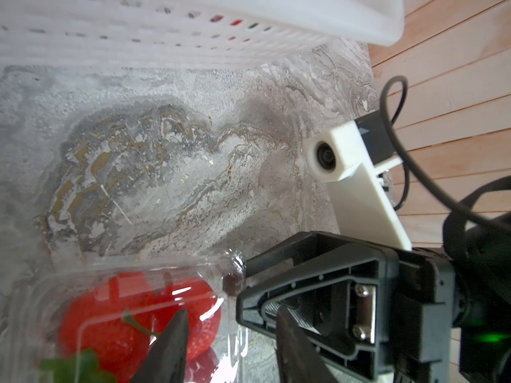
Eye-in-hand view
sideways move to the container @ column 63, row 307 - Left by 8.2cm
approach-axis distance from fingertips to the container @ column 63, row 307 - 0.8cm
